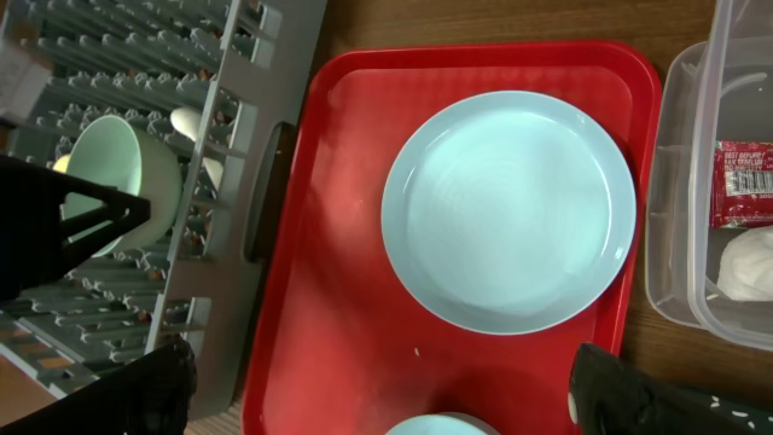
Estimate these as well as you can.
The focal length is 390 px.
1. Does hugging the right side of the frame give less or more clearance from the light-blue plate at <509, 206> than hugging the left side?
Less
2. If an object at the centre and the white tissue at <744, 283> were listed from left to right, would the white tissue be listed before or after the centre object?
After
